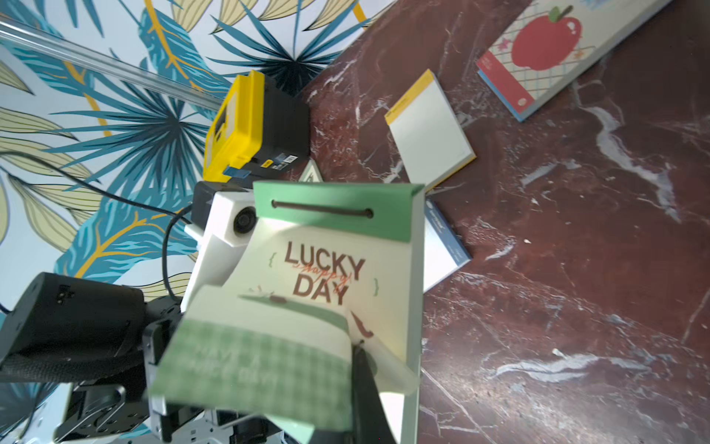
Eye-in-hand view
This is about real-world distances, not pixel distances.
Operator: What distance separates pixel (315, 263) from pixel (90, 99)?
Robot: About 875 mm.
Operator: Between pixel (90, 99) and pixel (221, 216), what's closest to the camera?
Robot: Pixel (221, 216) is the nearer one.
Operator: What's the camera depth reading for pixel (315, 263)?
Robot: 117 mm.
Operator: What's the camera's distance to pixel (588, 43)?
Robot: Depth: 230 mm.
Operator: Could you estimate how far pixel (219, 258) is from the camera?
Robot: Around 173 mm.
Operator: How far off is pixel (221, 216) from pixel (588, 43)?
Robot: I get 345 mm.
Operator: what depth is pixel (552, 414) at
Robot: The depth is 237 mm.
